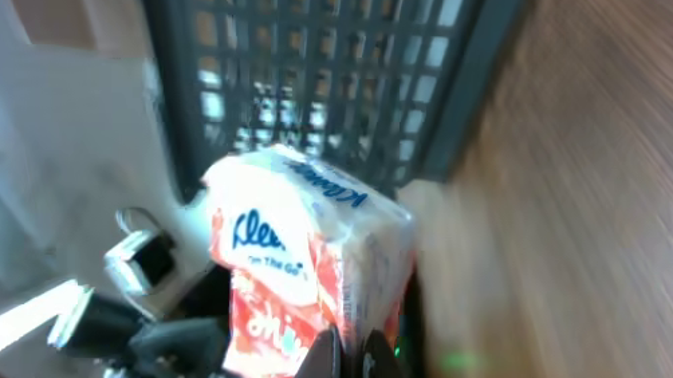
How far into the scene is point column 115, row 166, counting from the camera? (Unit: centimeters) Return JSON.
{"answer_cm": 326.4}

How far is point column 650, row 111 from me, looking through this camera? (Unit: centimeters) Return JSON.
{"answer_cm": 17.9}

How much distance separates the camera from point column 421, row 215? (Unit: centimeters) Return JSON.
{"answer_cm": 53.6}

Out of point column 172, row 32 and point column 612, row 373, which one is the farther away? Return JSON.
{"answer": "point column 172, row 32"}

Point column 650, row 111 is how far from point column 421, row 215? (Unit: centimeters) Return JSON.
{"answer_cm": 36.4}

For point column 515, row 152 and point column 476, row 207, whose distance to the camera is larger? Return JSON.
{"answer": "point column 476, row 207"}

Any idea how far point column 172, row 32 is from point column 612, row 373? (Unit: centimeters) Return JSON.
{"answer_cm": 34.1}

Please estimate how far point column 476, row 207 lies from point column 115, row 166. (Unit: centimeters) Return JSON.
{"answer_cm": 339.0}

